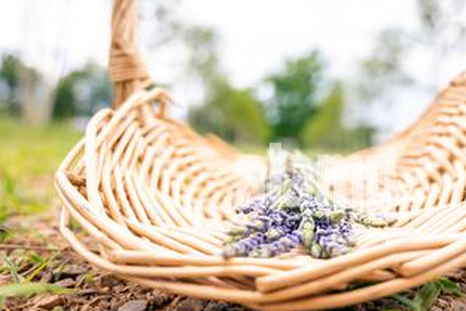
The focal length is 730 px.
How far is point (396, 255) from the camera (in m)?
0.448
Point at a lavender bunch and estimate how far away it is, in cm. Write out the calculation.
Pixel: (297, 220)
Edges: (230, 232), (390, 219)
Size in the image = sqrt((390 - 230)^2 + (232 - 219)^2) = 161 px
Real size: about 12.3 cm
Distance = focal length * real size / size in the image = 730 * 12.3 / 161 = 55.8 cm
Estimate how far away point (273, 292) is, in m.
0.445
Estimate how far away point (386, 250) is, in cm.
44.2
